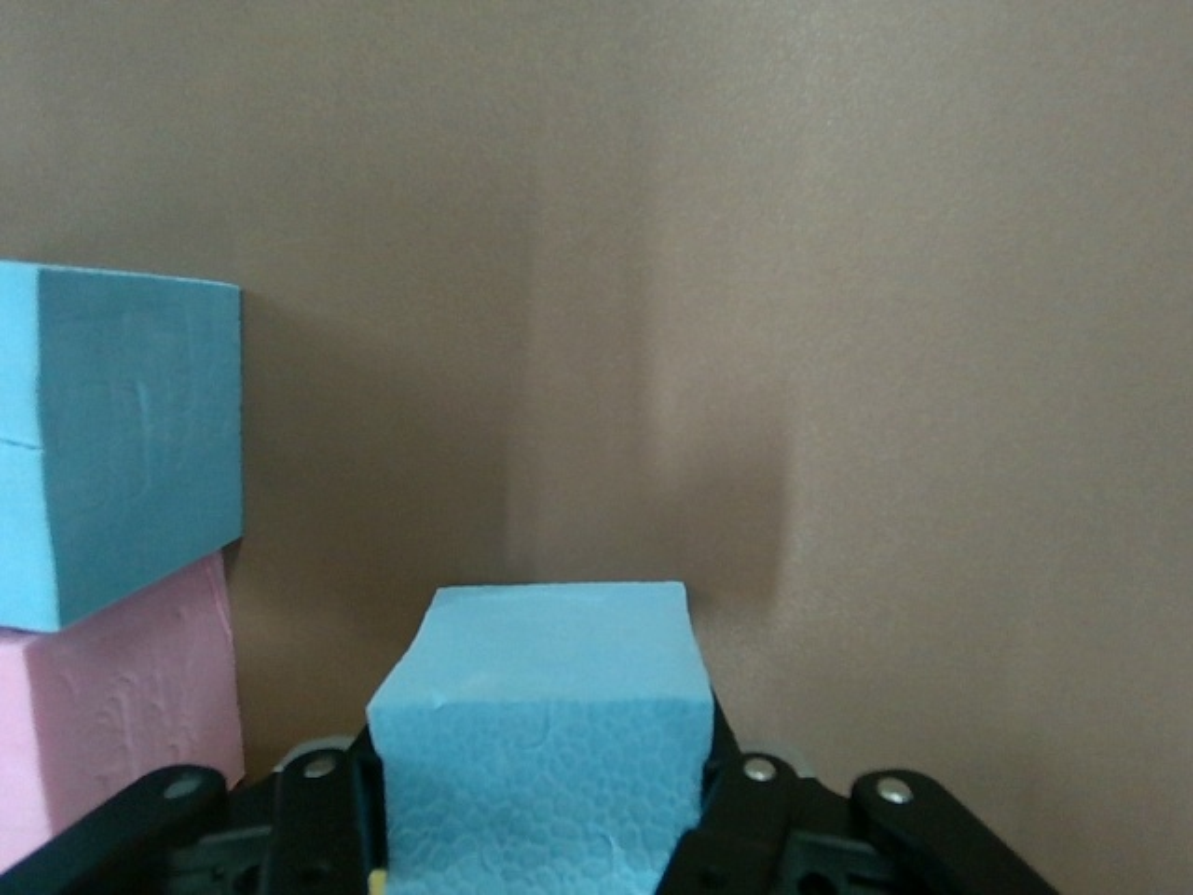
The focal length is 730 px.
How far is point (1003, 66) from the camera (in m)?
0.150
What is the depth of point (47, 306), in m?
0.111
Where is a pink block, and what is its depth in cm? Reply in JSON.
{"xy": [118, 698], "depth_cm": 14.3}
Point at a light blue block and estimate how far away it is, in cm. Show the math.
Pixel: (118, 362)
Edges: (121, 273), (121, 597)
Size in the image = 597 - 273 = 324 px
True size ≈ 5.9 cm
Distance from the camera = focal length * true size / size in the image = 730 * 5.9 / 324 = 13.3 cm
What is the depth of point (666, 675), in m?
0.123
